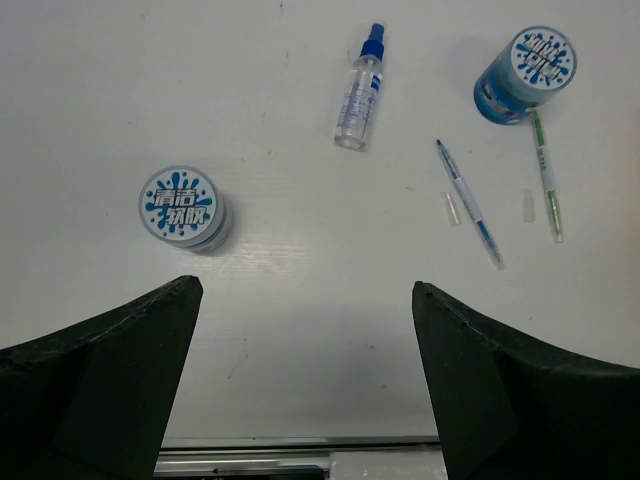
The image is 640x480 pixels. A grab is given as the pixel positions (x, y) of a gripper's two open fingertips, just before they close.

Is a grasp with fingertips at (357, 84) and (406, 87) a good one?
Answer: No

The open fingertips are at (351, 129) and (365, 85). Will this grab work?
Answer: No

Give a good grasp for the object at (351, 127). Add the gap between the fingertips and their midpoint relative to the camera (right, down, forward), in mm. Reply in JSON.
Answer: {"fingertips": [[337, 81], [387, 94]], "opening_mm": 52, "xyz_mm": [43, -157, 396]}

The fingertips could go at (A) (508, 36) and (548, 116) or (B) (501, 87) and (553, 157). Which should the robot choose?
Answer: A

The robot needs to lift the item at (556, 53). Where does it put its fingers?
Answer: [[492, 45], [554, 109]]

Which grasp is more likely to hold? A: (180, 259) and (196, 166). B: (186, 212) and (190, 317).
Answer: A

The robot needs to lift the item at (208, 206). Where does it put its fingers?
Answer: [[158, 251], [220, 174]]

